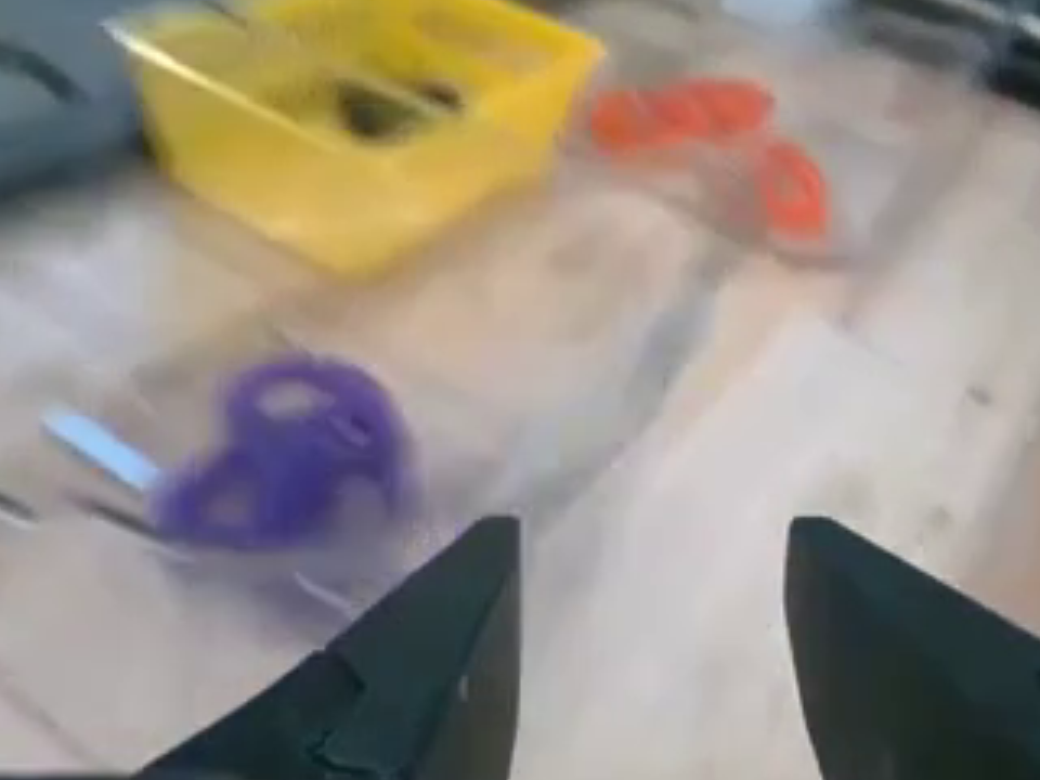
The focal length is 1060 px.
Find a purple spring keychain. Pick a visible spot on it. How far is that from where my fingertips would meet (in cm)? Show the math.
Where the fingertips would meet: at (663, 571), depth ≈ 11.0 cm
Purple spring keychain: at (316, 437), depth ≈ 28.9 cm
Forward = object depth - fingertip depth = 28.9 - 11.0 = 17.9 cm
Right of the fingertips ≈ -7.9 cm
Down from the fingertips ≈ -0.5 cm
Distance = √(forward² + right² + down²) = √(17.9² + (-7.9)² + (-0.5)²) = 19.6 cm
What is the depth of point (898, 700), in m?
0.079
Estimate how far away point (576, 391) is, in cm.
35.5
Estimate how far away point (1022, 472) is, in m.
0.365
